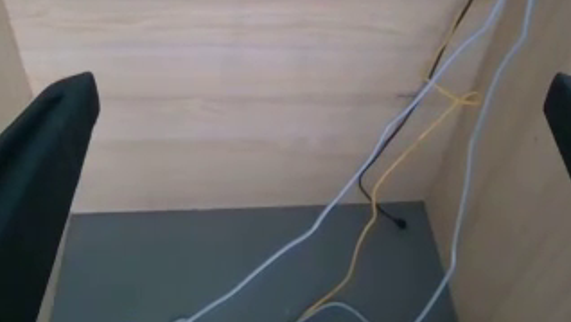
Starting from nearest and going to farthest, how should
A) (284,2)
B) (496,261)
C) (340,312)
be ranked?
(284,2), (496,261), (340,312)

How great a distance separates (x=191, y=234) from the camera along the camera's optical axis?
3.728 feet

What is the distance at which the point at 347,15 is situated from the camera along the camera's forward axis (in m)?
0.839

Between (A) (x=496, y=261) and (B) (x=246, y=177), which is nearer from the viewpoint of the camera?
(A) (x=496, y=261)

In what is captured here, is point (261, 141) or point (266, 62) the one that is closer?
point (266, 62)

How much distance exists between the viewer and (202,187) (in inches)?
44.46

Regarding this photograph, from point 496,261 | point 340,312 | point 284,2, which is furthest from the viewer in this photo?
point 340,312

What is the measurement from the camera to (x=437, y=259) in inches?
44.93

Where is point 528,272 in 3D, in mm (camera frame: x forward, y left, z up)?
(860, -348, -160)

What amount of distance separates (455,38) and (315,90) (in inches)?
9.10

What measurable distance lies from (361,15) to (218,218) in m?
0.513

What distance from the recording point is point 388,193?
118.0 centimetres

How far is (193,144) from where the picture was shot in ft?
3.374

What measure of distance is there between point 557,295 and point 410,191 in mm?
416

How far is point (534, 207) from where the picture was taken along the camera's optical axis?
32.71 inches

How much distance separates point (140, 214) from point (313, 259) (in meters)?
0.344

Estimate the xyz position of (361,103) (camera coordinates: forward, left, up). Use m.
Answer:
(0.982, -0.126, 0.093)

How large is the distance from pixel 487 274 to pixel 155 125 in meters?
0.599

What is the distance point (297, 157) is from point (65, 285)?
1.554ft

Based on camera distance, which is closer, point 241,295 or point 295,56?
point 295,56

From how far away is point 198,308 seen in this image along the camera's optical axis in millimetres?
1060

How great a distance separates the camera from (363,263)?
3.694ft

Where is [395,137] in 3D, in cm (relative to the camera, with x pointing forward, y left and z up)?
(105.6, -19.6, 3.9)
